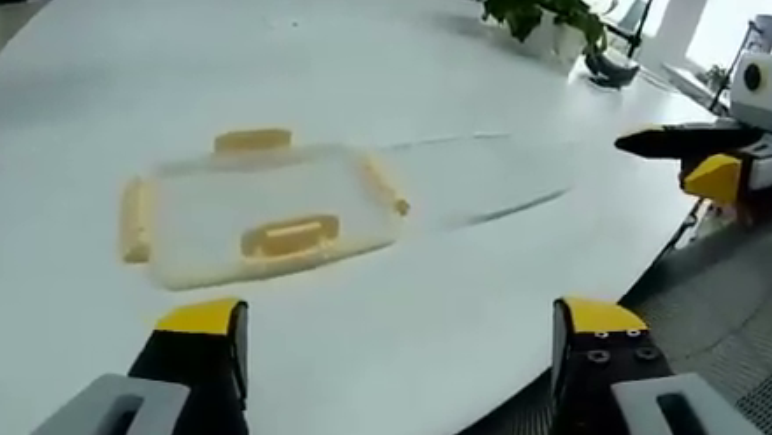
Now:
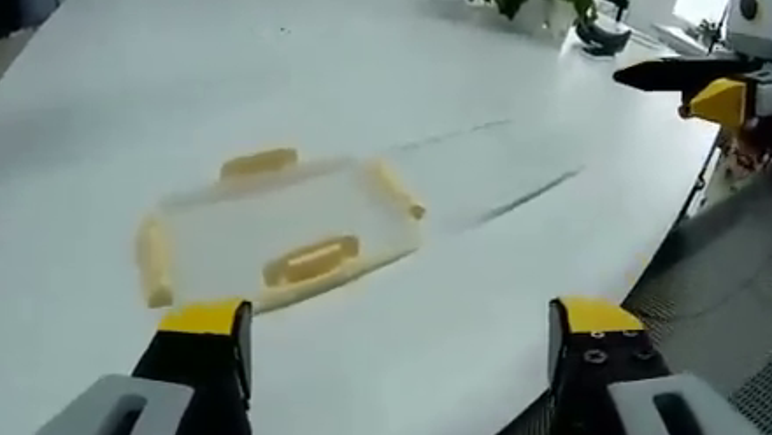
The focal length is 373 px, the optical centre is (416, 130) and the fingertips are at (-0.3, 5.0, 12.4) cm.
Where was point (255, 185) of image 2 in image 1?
[247, 161]
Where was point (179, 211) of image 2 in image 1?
[168, 176]
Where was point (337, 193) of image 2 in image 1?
[326, 179]
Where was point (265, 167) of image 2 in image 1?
[259, 145]
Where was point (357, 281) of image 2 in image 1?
[335, 265]
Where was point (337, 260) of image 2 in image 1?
[315, 239]
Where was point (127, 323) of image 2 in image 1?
[102, 278]
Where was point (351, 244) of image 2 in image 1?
[331, 224]
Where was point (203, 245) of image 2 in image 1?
[187, 210]
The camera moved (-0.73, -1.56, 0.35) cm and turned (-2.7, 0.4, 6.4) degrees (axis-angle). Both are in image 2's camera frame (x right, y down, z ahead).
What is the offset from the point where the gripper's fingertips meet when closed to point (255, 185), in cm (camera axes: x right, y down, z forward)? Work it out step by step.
Same point in image 1: (247, 161)
Lens distortion: small
Corrected for the turn = (247, 161) rotated by (2.7, -0.4, -6.4) degrees = (248, 162)
Disparity in y = 162 - 185 = -23 px
Pixels from centre = 162 - 130 = 32 px
Depth = (focal length * move down - pixels from centre * move ahead) / disparity = (373 * (-1.56) - 32 * 0.35) / (-23) = (-581.88 - 11.2) / (-23) = -593.08 / (-23) = 25.8 cm
Right of the camera: about -12.1 cm
Down from the camera: about 4.1 cm
From the fingertips = (right, down, depth) - fingertips = (-12.1, 4.1, 25.8) - (-0.3, 5.0, 12.4) = (-11.8, -0.9, 13.4) cm
Would closing now pinch that exact spot? no
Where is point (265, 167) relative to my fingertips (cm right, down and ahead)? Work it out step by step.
Same point in image 1: (259, 145)
Lens distortion: small
Corrected for the turn = (259, 145) rotated by (2.7, -0.4, -6.4) degrees = (258, 145)
Disparity in y = 145 - 167 = -22 px
Pixels from centre = 145 - 130 = 15 px
Depth = (focal length * move down - pixels from centre * move ahead) / disparity = (373 * (-1.56) - 15 * 0.35) / (-22) = (-581.88 - 5.25) / (-22) = -587.13 / (-22) = 26.7 cm
Right of the camera: about -11.5 cm
Down from the camera: about 2.8 cm
From the fingertips = (right, down, depth) - fingertips = (-11.5, 2.8, 26.7) - (-0.3, 5.0, 12.4) = (-11.2, -2.2, 14.3) cm
Would closing now pinch that exact spot? no
